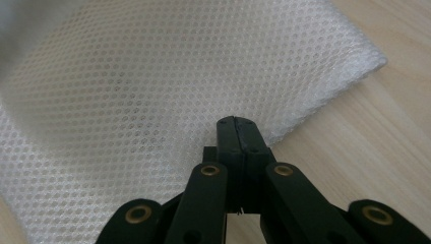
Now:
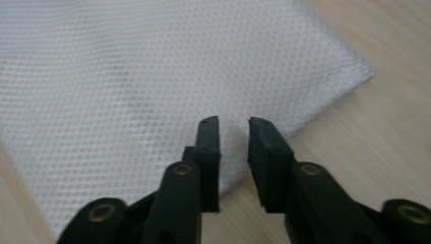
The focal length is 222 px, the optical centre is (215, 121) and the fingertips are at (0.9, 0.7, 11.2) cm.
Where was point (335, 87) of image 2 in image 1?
[418, 112]
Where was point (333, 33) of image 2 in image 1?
[401, 40]
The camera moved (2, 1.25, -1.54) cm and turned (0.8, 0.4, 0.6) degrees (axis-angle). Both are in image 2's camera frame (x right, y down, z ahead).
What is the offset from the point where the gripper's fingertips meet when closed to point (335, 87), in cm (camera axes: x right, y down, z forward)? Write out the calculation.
Match in image 1: (418, 112)
Lens distortion: small
With the camera's turn undone = (418, 112) rotated by (-0.8, -0.4, -0.6) degrees = (415, 113)
Parallax in x = 415 - 335 = 80 px
Pixels from centre = 415 - 215 = 200 px
Depth = (focal length * move right - pixels from centre * move ahead) / parallax = (222 * 2 - 200 * (-1.54)) / 80 = (444 - (-308)) / 80 = 752 / 80 = 9.4 cm
Right of the camera = (x - centre x) * depth / focal length = (335 - 215) * 9.4 / 222 = 5.1 cm
Down from the camera = (y - centre y) * depth / focal length = (87 - 121) * 9.4 / 222 = -1.4 cm
From the fingertips = (right, down, depth) - fingertips = (5.1, -1.4, 9.4) - (0.9, 0.7, 11.2) = (4.2, -2.1, -1.8) cm
Between the fingers? no
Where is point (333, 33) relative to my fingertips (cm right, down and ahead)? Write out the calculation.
Match in image 1: (401, 40)
Lens distortion: small
With the camera's turn undone = (401, 40) rotated by (-0.8, -0.4, -0.6) degrees = (397, 42)
Parallax in x = 397 - 333 = 64 px
Pixels from centre = 397 - 215 = 182 px
Depth = (focal length * move right - pixels from centre * move ahead) / parallax = (222 * 2 - 182 * (-1.54)) / 64 = (444 - (-280.28)) / 64 = 724.28 / 64 = 11.3 cm
Right of the camera: about 6.1 cm
Down from the camera: about -4.6 cm
From the fingertips = (right, down, depth) - fingertips = (6.1, -4.6, 11.3) - (0.9, 0.7, 11.2) = (5.2, -5.3, 0.1) cm
Between the fingers? no
